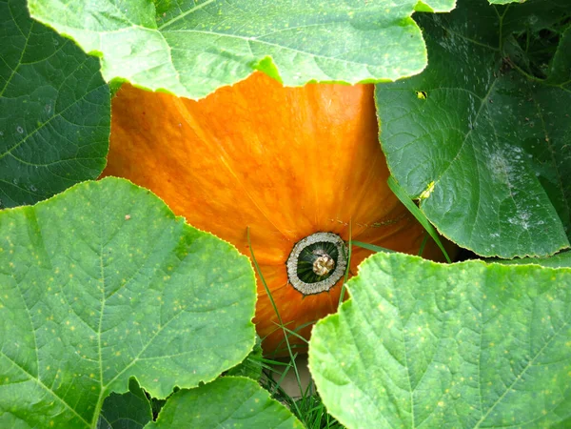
How far from the camera would you say the orange pumpkin is? In cm, please.

93.6cm

Point x=482, y=220 is how far from the camera? In cm, please.

95.2cm

What's the distance from my viewpoint to point x=141, y=141? In cm, please.

92.8cm

In three-dimensional space, how far apart are point x=141, y=141 and the orange pumpkin located at x=269, y=181? In cm, please.

11.2cm

Roughly how far is point x=482, y=220 from point x=195, y=139 in the actual scene? In cm, please.

25.3cm

